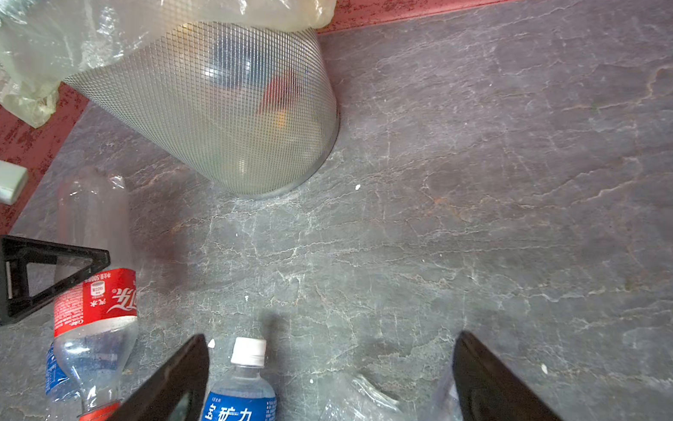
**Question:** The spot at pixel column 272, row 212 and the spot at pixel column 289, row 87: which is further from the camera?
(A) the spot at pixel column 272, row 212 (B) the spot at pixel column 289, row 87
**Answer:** (A)

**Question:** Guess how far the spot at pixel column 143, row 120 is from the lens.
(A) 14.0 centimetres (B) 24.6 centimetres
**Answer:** (B)

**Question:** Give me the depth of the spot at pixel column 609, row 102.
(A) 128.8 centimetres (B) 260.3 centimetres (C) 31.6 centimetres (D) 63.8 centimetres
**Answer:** (C)

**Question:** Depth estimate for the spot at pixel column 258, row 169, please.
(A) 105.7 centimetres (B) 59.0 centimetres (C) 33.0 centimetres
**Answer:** (C)

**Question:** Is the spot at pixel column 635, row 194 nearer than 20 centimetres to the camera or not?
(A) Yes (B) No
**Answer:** (B)

